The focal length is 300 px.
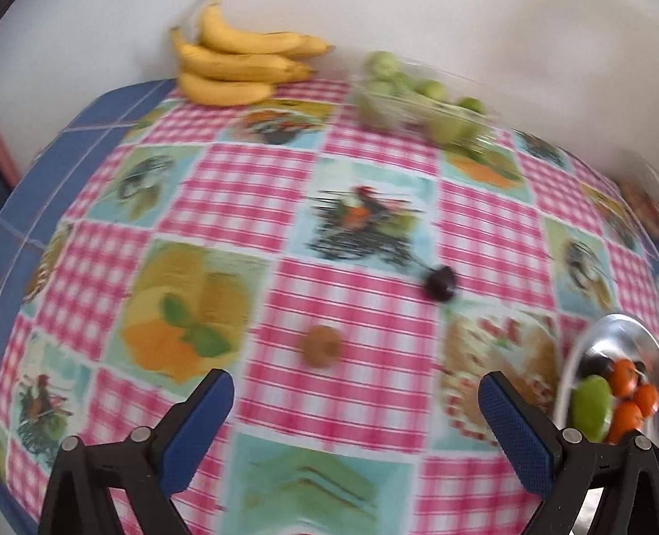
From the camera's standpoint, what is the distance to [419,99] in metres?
0.26

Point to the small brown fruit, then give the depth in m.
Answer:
(319, 346), 0.166 m

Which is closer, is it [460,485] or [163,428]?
[163,428]

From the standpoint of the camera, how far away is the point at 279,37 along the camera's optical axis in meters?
0.29

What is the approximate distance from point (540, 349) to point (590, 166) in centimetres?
38.5

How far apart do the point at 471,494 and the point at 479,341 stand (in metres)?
0.11

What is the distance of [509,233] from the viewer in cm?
24.2

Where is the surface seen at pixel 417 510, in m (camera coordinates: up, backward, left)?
(-0.149, -0.130, -0.051)

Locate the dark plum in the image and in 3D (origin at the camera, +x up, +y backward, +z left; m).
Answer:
(441, 283), at (-0.010, -0.193, -0.077)

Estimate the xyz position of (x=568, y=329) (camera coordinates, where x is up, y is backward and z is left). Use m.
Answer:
(-0.052, -0.194, -0.210)

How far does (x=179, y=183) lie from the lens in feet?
0.85

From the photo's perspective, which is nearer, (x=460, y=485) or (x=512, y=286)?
(x=460, y=485)

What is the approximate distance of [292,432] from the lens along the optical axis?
157 millimetres

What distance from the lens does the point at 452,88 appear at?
327 millimetres

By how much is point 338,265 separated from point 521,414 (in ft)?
0.54

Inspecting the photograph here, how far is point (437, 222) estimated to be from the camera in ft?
0.80

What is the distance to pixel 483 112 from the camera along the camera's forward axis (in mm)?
302

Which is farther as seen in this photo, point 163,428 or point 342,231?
point 342,231

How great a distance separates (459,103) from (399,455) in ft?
1.29
